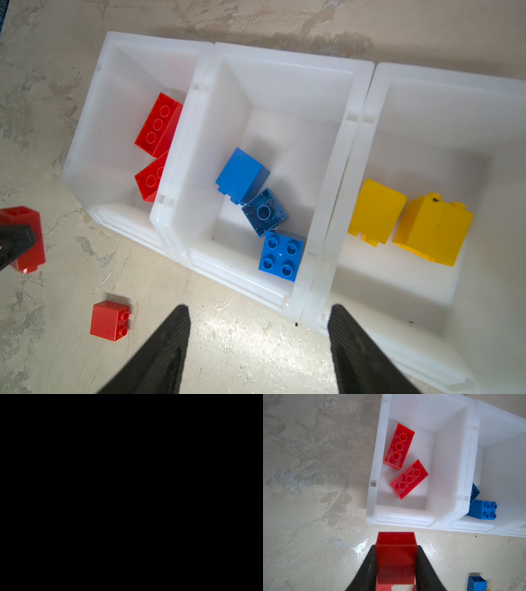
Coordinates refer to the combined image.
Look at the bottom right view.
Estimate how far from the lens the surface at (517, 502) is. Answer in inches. roughly 6.7 in
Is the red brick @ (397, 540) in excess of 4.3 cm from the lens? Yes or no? yes
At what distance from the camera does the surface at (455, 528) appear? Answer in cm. roughly 19.1 cm
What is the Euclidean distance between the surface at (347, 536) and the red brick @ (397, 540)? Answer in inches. roughly 5.5 in
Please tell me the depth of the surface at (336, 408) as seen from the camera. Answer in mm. roughly 184 mm
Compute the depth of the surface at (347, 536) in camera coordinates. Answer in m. roughly 0.195 m
